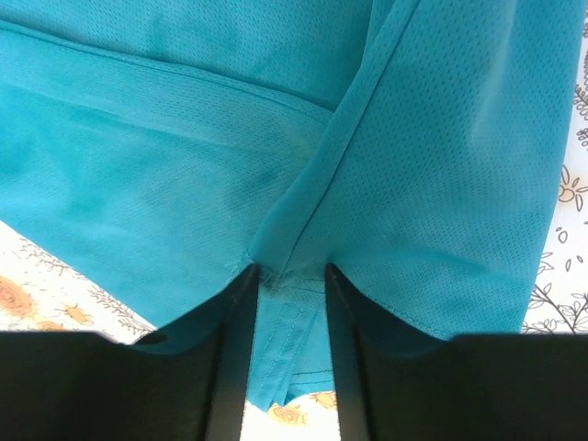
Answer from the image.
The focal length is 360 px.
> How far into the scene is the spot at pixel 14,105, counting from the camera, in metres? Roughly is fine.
0.15m
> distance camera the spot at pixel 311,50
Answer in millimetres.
117mm
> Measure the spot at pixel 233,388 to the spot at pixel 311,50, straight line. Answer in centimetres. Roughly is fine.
10cm
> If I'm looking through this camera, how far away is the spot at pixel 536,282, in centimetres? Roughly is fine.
15cm
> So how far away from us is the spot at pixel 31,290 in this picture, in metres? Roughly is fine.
0.24m
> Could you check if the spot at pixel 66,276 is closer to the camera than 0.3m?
Yes
